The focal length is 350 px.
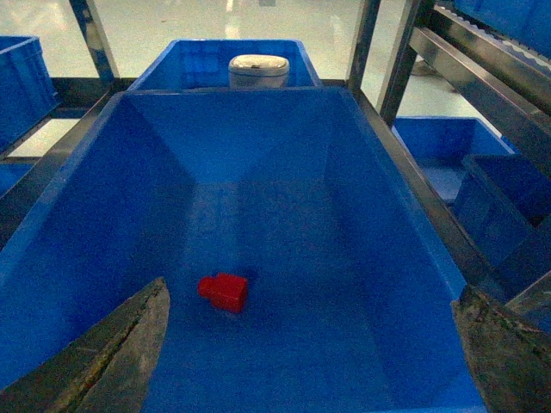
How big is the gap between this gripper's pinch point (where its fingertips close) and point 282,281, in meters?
0.370

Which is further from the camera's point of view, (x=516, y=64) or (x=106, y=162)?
(x=516, y=64)

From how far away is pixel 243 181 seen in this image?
63.5cm

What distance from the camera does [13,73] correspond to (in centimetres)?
76.3

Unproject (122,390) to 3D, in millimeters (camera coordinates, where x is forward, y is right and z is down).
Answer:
(75, -35, 39)

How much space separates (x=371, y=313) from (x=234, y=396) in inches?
7.09

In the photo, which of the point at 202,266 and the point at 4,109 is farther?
the point at 4,109

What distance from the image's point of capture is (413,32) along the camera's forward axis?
81.5 centimetres

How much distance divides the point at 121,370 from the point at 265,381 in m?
0.325

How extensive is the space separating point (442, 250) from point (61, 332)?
34.5 cm

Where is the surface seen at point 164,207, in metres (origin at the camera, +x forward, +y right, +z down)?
(0.576, -0.197, -0.009)

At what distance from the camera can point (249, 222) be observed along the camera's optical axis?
21.91 inches

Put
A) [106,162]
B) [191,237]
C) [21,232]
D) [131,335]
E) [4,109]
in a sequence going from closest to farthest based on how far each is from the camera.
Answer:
[131,335] → [21,232] → [106,162] → [191,237] → [4,109]

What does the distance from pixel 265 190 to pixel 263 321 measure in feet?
0.877

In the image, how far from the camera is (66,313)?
32.2 centimetres

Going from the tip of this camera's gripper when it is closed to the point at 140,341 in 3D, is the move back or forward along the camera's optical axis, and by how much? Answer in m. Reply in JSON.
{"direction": "back", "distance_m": 0.022}

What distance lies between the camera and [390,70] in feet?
2.928

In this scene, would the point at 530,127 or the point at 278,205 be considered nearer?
the point at 530,127

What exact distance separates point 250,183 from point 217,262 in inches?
7.67

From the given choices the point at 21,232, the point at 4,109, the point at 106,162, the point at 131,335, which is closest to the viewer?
the point at 131,335

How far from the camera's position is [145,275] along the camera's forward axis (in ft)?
1.533

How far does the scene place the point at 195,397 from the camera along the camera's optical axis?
350 mm

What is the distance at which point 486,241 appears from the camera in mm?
709

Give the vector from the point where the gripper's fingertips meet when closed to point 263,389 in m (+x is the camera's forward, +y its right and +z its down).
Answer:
(0.257, -0.028, 0.163)

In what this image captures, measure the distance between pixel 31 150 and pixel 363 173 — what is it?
836 millimetres

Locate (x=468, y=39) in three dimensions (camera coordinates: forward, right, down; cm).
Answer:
(67.2, 36.9, -34.4)

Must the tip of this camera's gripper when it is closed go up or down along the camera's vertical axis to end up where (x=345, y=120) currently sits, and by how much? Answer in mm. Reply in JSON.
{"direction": "up", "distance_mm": 160}
